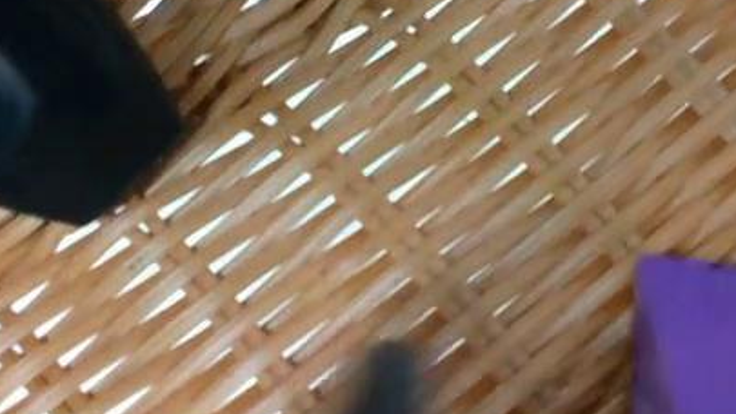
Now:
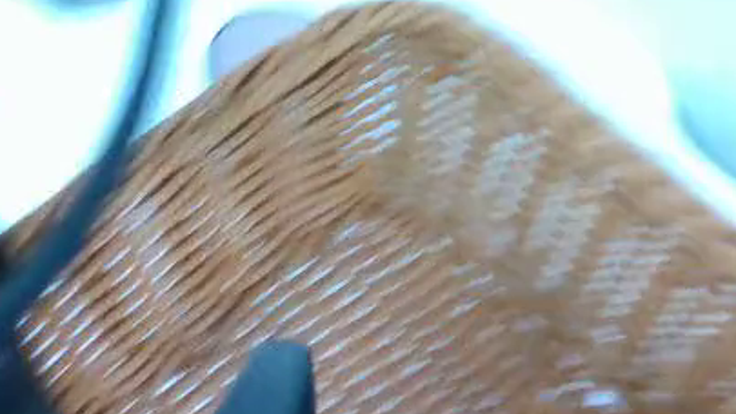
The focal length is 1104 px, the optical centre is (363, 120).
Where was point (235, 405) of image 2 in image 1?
on the gripper
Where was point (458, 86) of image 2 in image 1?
out of view
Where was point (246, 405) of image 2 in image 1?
on the gripper
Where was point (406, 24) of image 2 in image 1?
out of view
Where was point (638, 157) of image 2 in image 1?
out of view
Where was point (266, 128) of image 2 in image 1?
out of view
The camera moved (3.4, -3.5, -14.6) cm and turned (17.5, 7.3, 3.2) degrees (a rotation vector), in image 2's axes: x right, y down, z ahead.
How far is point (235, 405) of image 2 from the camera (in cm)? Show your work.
In image 1: it moves with the camera, so can't triangulate
Depth ≈ 9.7 cm
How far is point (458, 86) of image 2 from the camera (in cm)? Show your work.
In image 1: out of view, so can't triangulate
Depth ≈ 47.3 cm
